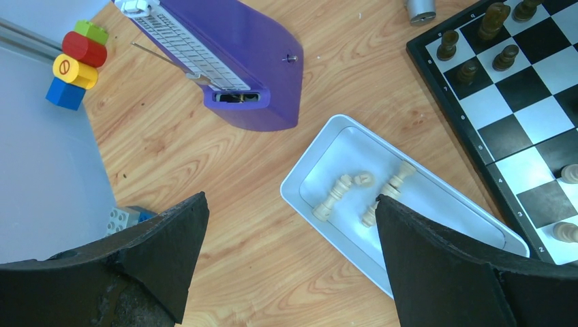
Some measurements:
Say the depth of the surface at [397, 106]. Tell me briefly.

Estimated at 12.2 inches.

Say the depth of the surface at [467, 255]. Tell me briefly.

Estimated at 3.0 inches.

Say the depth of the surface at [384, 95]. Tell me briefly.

Estimated at 12.4 inches.

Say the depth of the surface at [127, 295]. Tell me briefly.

Estimated at 3.0 inches.

